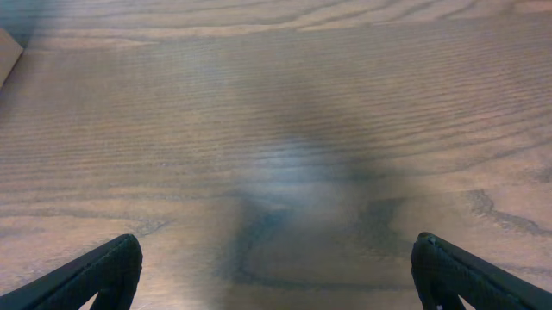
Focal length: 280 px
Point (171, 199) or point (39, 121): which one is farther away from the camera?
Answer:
Of point (171, 199) and point (39, 121), the one with the larger depth is point (39, 121).
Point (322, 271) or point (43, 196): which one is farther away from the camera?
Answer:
Of point (322, 271) and point (43, 196), the one with the larger depth is point (43, 196).
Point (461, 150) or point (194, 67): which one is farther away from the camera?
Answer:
Of point (461, 150) and point (194, 67), the one with the larger depth is point (194, 67).
